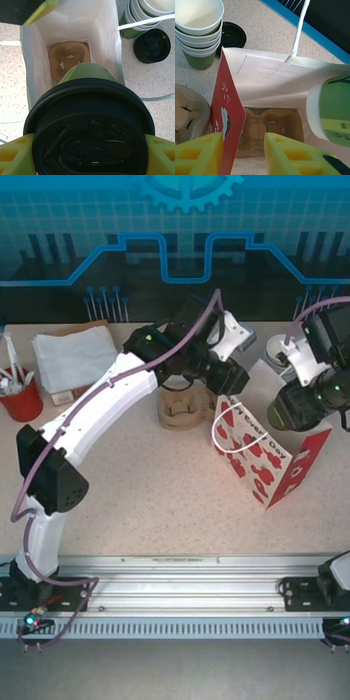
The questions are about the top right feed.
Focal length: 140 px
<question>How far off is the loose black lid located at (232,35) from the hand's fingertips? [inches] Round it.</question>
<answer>roughly 14 inches</answer>
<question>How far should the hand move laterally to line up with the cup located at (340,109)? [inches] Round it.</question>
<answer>Just about 3 inches right.</answer>
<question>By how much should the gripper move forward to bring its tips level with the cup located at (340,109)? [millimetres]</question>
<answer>30 millimetres or so.</answer>
